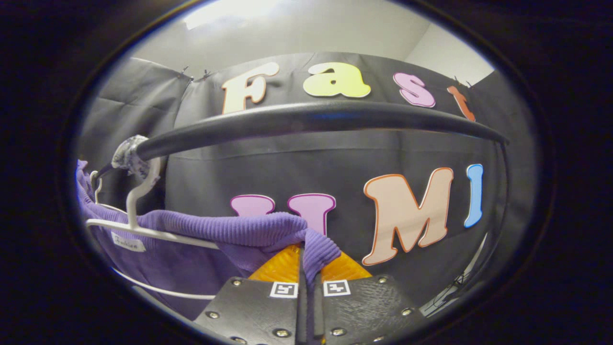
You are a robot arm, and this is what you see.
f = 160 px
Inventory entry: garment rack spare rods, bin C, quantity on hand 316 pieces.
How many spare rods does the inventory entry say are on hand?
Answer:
The entry lists 316 pieces on hand.
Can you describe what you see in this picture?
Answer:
A gripper reaches toward a purple ribbed garment by a white hanger and a dark curved rod, with colorful letters on a black cloth backdrop behind.
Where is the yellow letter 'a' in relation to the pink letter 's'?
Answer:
To the left of it
am i right that the purple garment located at (230,230) is further from camera than pixel (373,174)
(Y/N)
Answer:
N
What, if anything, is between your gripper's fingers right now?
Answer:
The edge of a purple ribbed garment is between my fingers.
